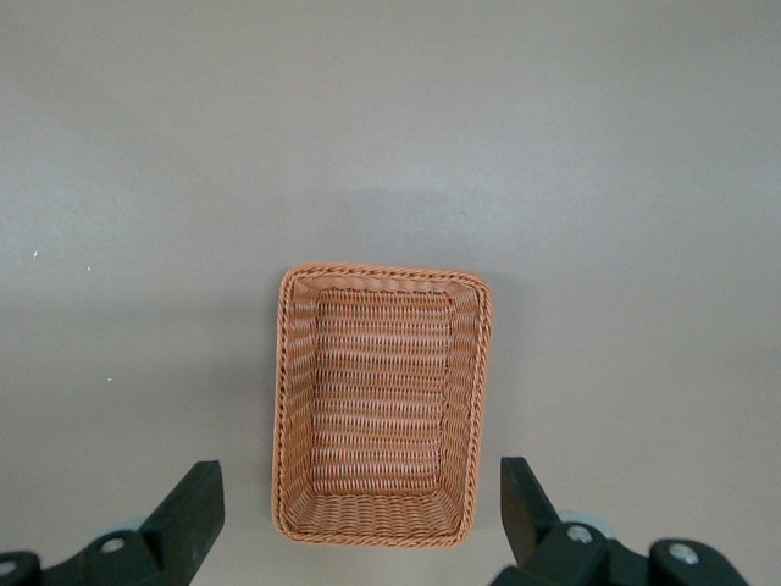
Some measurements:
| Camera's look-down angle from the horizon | 84° |
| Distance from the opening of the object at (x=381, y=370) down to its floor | 5.8 cm |
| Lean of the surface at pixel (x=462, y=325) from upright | 25° |
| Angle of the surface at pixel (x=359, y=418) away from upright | 89° |
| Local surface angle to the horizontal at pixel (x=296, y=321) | 63° |
